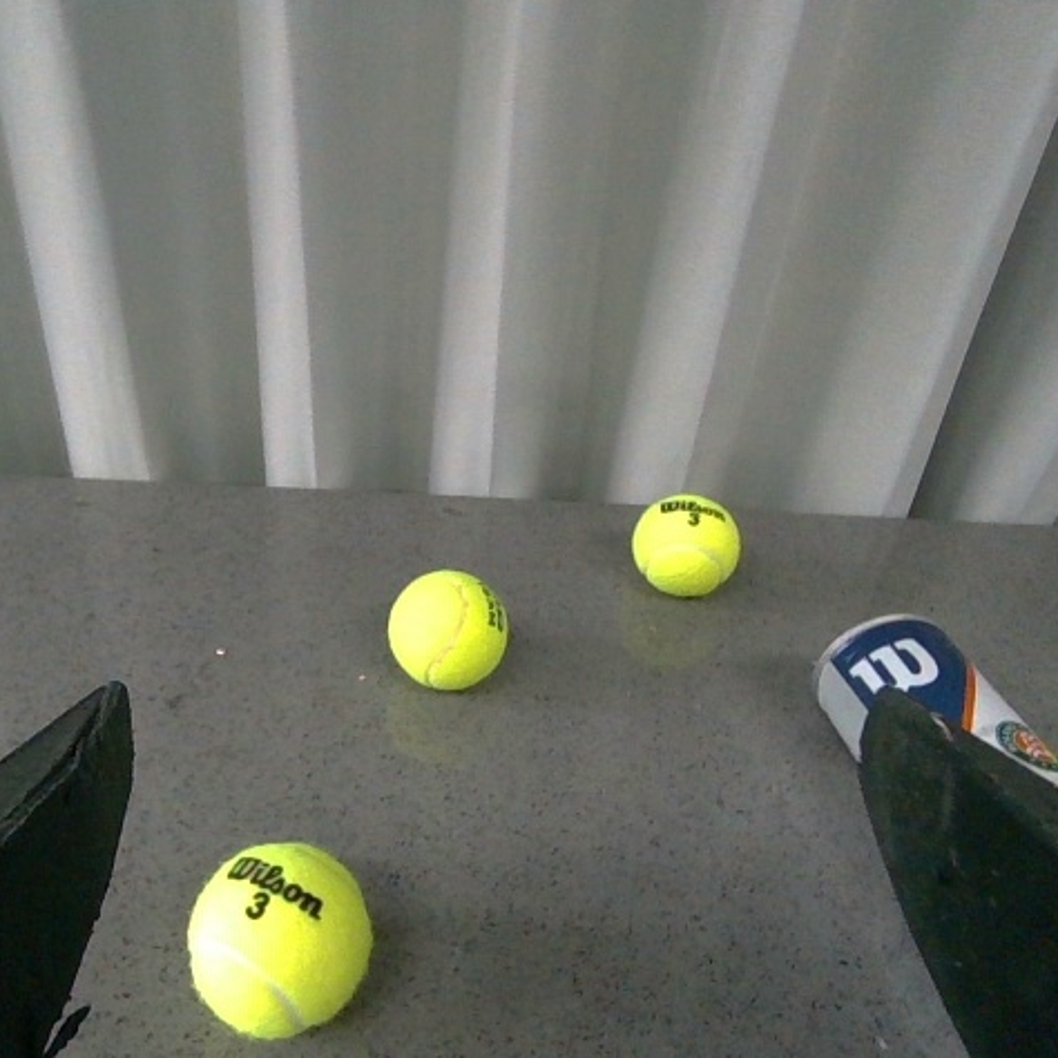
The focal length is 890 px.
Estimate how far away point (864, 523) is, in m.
0.716
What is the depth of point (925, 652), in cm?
41.3
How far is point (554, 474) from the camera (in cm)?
72.4
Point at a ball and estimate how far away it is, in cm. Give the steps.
Pixel: (277, 936)
Edges: (186, 940), (373, 940)
Size in the image = 373 - 186 = 187 px
Actual size ≈ 6.9 cm
Distance = focal length × actual size / size in the image = 890 × 6.9 / 187 = 32.8 cm
